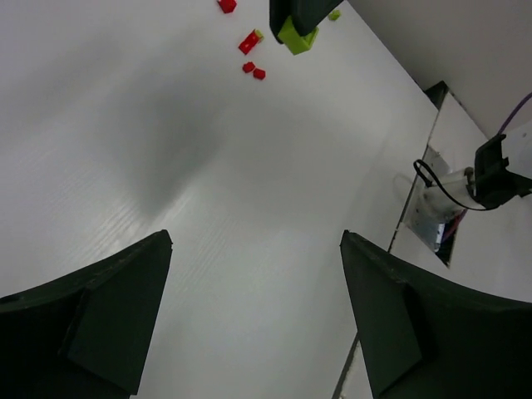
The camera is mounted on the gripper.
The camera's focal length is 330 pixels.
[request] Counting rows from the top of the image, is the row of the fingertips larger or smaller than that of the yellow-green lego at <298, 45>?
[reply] The row number is larger for the fingertips.
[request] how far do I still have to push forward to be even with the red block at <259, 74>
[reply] 35.4 cm ahead.
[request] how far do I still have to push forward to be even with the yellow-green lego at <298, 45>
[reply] 10.3 cm ahead.
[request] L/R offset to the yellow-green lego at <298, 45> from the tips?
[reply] My estimate is 2.4 cm to the right.
